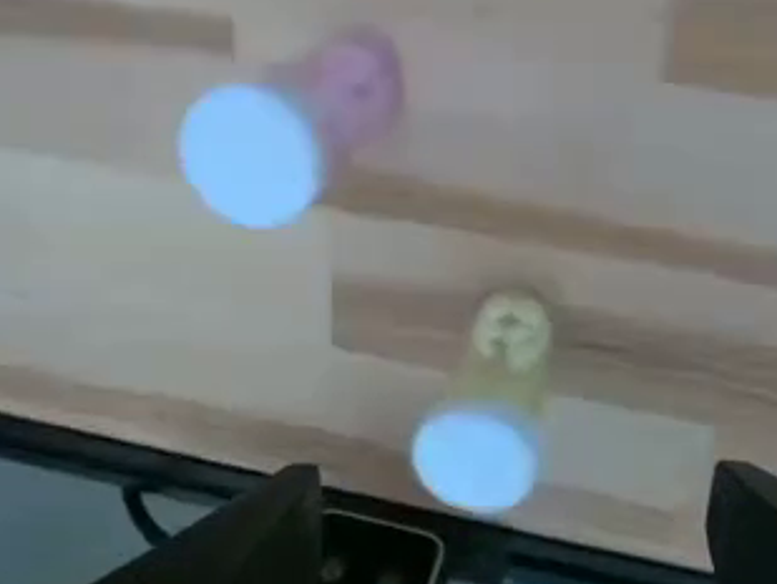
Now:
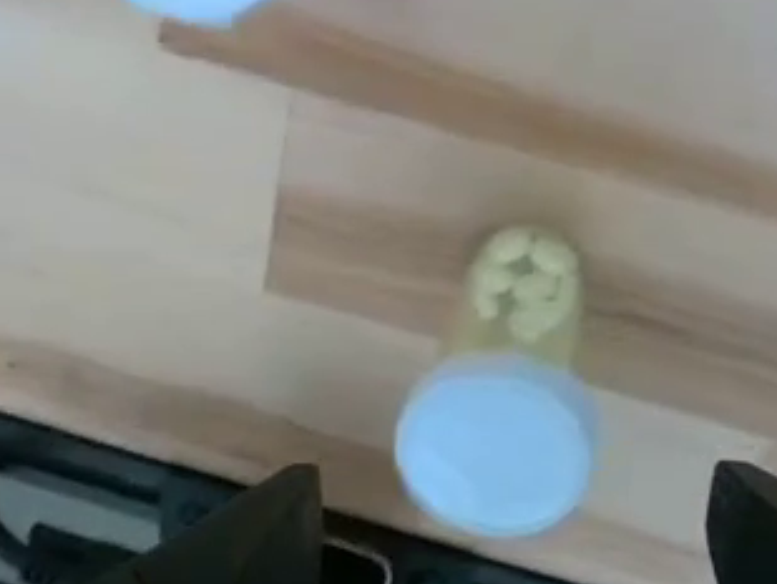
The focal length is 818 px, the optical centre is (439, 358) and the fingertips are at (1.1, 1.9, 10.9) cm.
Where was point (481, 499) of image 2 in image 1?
[469, 489]
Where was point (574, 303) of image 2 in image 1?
[547, 343]
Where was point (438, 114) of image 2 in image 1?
[444, 220]
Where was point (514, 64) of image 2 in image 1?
[489, 186]
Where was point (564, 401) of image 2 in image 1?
[511, 416]
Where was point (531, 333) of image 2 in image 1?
[519, 365]
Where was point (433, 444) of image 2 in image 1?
[436, 451]
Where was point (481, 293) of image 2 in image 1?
[482, 340]
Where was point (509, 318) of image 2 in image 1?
[503, 356]
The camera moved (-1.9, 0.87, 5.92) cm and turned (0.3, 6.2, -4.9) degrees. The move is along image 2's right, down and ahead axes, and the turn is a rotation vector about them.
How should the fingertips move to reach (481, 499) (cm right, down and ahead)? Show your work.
In image 1: (469, 489)
Lens distortion: small
Without the rotation = (469, 489) rotated by (-0.3, -6.2, 4.9) degrees = (369, 492)
Parallax in x = 369 - 481 = -112 px
Pixels from centre = 369 - 439 = -70 px
Depth = (focal length * move right - pixels from centre * move ahead) / parallax = (818 * (-1.9) - (-70) * 5.92) / (-112) = (-1554.2 - (-414.4)) / (-112) = -1139.8 / (-112) = 10.2 cm
Right of the camera = (x - centre x) * depth / focal length = (481 - 439) * 10.2 / 818 = 0.5 cm
Down from the camera = (y - centre y) * depth / focal length = (499 - 358) * 10.2 / 818 = 1.8 cm
From the fingertips = (right, down, depth) - fingertips = (0.5, 1.8, 10.2) - (1.1, 1.9, 10.9) = (-0.6, -0.1, -0.7) cm
If I closed now, would that point be between the fingertips? yes
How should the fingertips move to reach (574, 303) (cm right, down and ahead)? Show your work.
In image 1: (547, 343)
Lens distortion: small
Without the rotation = (547, 343) rotated by (-0.3, -6.2, 4.9) degrees = (459, 353)
Parallax in x = 459 - 574 = -115 px
Pixels from centre = 459 - 439 = 20 px
Depth = (focal length * move right - pixels from centre * move ahead) / parallax = (818 * (-1.9) - 20 * 5.92) / (-115) = (-1554.2 - 118.4) / (-115) = -1672.6 / (-115) = 14.5 cm
Right of the camera = (x - centre x) * depth / focal length = (574 - 439) * 14.5 / 818 = 2.4 cm
Down from the camera = (y - centre y) * depth / focal length = (303 - 358) * 14.5 / 818 = -1.0 cm
From the fingertips = (right, down, depth) - fingertips = (2.4, -1.0, 14.5) - (1.1, 1.9, 10.9) = (1.3, -2.9, 3.6) cm
If I closed now, would that point be between the fingertips? no
